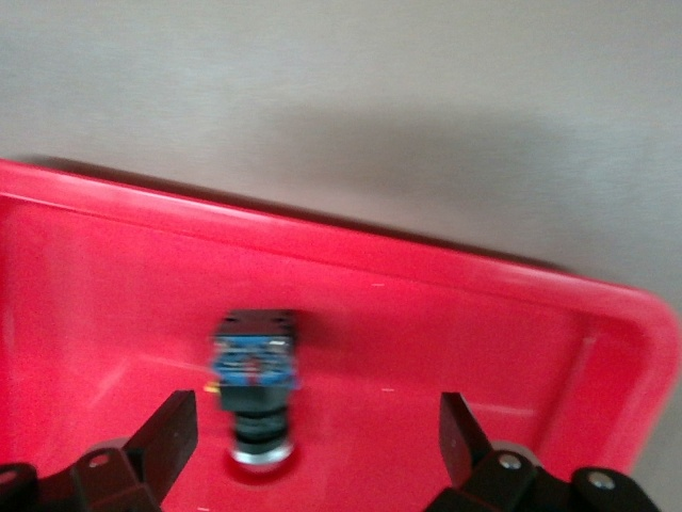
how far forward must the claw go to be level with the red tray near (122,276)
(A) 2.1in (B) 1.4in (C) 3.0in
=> B
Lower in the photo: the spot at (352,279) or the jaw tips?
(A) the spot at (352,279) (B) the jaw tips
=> B
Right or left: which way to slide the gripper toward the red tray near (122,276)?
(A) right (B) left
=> B
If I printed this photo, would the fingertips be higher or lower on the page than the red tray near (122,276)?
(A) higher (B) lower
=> B
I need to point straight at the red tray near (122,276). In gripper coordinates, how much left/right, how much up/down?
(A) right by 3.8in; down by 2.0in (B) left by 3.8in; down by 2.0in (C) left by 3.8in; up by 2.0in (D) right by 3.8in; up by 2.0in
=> C
